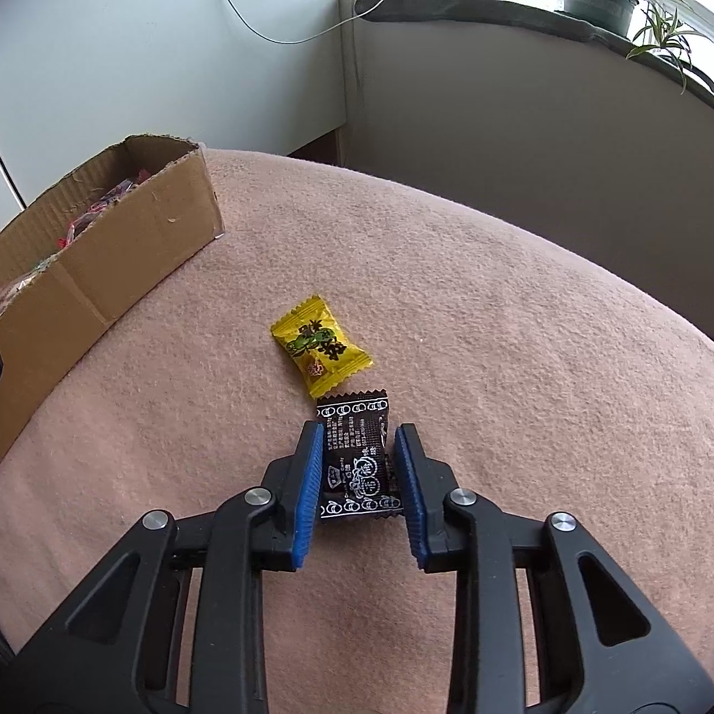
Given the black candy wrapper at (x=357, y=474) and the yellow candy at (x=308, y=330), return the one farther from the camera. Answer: That's the yellow candy.
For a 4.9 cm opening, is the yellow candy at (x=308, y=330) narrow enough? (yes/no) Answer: yes
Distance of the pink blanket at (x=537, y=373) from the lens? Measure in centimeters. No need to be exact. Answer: Maybe 14 cm.
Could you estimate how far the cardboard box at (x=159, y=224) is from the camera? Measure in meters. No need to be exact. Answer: Somewhere near 0.16 m.
